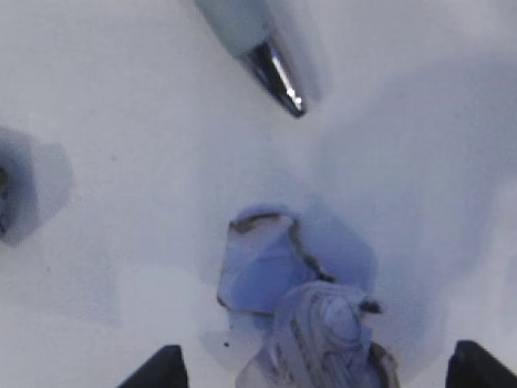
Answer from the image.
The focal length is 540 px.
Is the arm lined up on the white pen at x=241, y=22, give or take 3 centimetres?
No.
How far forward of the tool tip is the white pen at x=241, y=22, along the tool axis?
0.8 centimetres.
